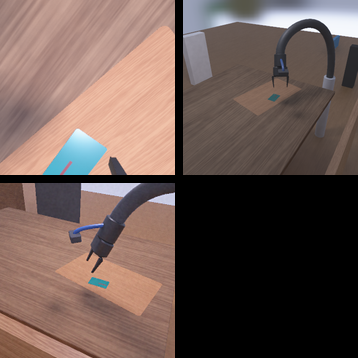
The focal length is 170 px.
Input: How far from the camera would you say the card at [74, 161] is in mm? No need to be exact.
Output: 236 millimeters
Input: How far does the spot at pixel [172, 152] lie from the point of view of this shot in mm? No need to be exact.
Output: 269 millimeters
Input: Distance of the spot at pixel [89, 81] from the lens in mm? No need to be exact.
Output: 237 millimeters
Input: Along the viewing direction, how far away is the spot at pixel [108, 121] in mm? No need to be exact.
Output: 245 millimeters
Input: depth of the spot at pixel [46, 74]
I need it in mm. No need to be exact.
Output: 223 millimeters
